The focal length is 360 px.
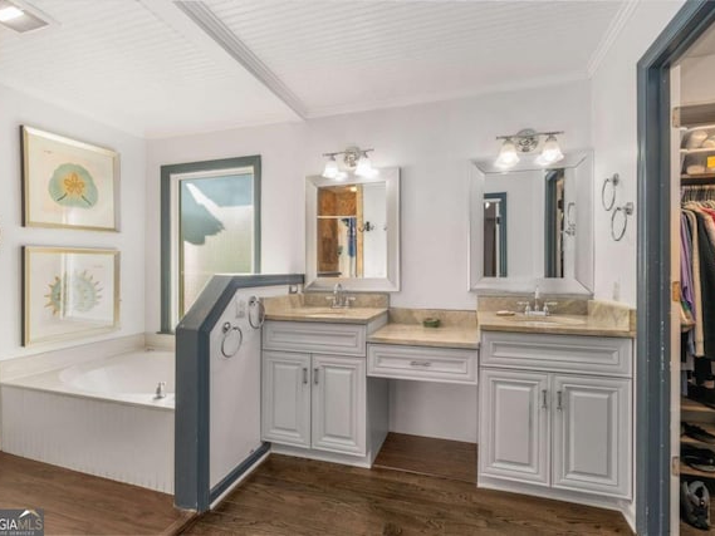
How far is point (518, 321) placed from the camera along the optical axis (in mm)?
2027

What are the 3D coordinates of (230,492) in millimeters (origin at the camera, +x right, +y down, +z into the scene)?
(-685, 1219, 1956)

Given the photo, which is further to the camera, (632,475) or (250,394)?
(250,394)

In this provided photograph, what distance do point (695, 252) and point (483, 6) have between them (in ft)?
5.25

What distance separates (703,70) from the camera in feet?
6.27

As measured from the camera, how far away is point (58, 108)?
2.68 m

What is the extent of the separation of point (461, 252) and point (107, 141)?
3.00 m

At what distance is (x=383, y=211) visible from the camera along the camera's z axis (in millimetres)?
2680

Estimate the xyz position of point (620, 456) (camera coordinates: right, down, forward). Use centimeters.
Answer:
(127, 91, 170)

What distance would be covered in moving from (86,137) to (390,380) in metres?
3.02

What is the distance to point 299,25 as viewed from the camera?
1.88 m

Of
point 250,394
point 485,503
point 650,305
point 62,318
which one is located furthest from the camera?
point 62,318

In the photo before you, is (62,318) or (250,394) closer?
(250,394)

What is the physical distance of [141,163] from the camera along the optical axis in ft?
10.9

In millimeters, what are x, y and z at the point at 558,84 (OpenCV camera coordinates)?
(1320, -1202, 2317)

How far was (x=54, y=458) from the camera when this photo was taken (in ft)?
7.21

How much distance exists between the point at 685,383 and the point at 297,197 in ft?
8.98

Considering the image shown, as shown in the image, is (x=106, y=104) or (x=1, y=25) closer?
(x=1, y=25)

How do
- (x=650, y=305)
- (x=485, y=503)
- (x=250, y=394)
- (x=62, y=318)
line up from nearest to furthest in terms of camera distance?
(x=650, y=305)
(x=485, y=503)
(x=250, y=394)
(x=62, y=318)

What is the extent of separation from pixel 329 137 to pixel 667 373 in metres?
2.52

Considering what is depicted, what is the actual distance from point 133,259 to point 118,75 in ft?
5.01

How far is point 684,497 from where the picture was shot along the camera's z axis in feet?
5.65

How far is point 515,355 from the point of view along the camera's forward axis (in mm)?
1870
